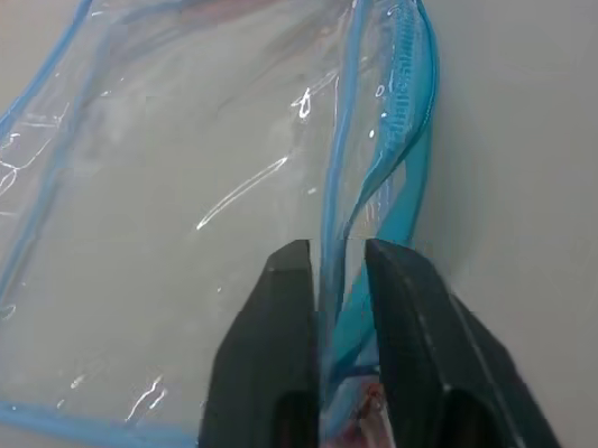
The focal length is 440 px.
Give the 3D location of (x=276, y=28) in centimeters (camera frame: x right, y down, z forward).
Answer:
(-1.0, -8.8, 19.5)

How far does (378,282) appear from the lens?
3.35 inches

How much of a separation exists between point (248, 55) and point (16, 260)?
5.41 inches

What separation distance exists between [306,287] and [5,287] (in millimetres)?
171

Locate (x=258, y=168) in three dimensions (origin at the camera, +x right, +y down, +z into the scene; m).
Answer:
(-0.015, -0.021, 0.165)

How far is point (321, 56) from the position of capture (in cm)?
18.1

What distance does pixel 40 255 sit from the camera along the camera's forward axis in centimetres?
18.7

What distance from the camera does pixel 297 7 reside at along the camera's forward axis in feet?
0.646

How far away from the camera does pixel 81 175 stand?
20.1 cm

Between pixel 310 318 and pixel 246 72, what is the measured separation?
0.151 m

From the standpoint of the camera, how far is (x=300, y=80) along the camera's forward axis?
0.586ft

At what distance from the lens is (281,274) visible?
0.075m

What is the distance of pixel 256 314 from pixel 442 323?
0.092 feet

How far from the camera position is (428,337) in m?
0.063

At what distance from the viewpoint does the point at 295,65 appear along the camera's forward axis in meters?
0.183

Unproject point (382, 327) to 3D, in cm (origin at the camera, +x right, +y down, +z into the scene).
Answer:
(1.5, 1.9, 8.3)

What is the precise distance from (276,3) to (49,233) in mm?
147
